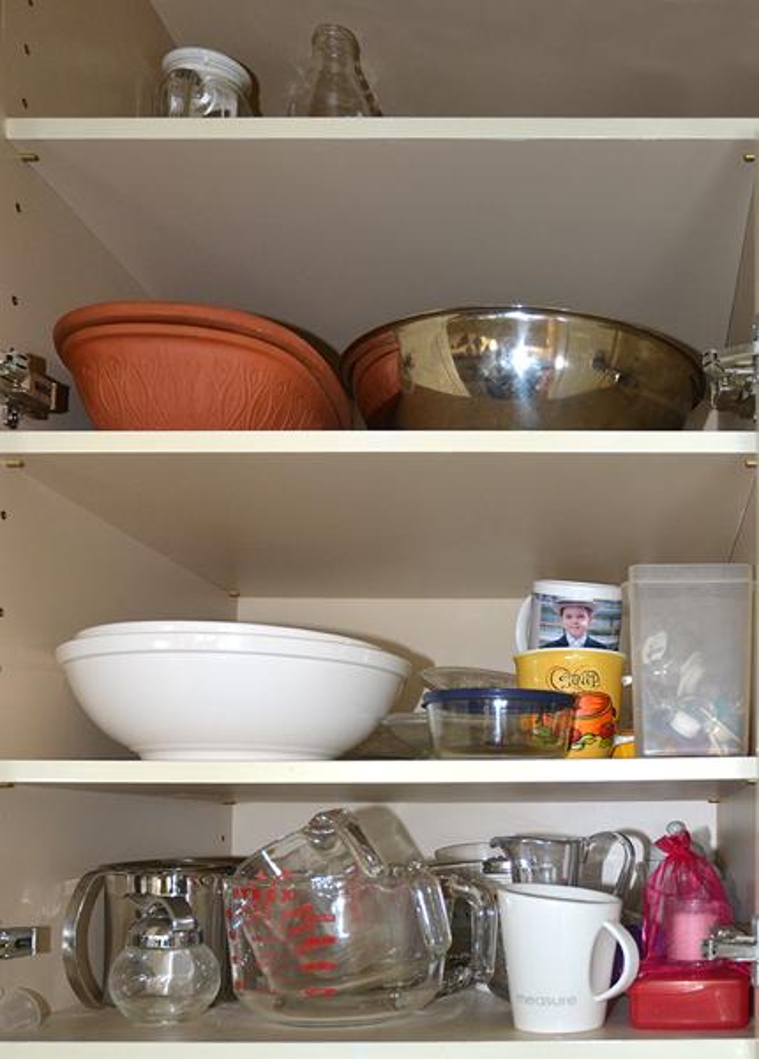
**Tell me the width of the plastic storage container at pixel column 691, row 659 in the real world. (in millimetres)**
93mm

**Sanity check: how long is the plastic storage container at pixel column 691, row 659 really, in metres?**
0.148m

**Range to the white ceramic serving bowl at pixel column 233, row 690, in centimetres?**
143.4cm

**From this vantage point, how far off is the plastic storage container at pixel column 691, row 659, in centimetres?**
147.5cm

